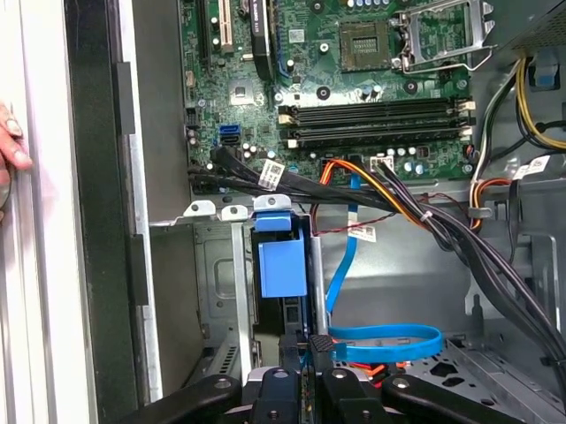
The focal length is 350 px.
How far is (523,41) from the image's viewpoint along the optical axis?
0.25m

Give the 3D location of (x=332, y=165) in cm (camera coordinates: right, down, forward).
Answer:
(3.9, -3.9, 27.0)

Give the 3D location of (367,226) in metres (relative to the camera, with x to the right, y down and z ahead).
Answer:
(0.065, 0.008, 0.263)

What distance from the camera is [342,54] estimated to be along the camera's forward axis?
11.82 inches

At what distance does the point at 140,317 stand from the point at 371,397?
105mm

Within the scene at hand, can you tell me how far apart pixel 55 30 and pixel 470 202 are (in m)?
0.41

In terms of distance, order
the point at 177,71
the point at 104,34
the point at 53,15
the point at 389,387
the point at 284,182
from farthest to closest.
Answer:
the point at 53,15 → the point at 177,71 → the point at 284,182 → the point at 104,34 → the point at 389,387

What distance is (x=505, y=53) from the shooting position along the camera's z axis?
27.3 cm

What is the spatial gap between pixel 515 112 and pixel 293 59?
20.0 centimetres

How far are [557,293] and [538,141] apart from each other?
119mm

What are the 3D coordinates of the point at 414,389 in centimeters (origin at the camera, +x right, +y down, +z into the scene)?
(3.8, 5.0, 9.9)

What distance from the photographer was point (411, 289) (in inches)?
12.64

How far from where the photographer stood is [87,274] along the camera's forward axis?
5.91 inches

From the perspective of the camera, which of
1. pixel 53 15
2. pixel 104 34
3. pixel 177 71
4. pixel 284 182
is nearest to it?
pixel 104 34

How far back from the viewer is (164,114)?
0.798 ft

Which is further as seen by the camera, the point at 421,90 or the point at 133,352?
the point at 421,90

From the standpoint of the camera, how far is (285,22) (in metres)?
0.30

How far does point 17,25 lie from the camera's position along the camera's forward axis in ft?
1.08

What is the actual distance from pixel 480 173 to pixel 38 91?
15.96 inches

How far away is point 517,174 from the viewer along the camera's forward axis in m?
0.24

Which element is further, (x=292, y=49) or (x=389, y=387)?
(x=292, y=49)

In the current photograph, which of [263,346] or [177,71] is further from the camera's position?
[177,71]
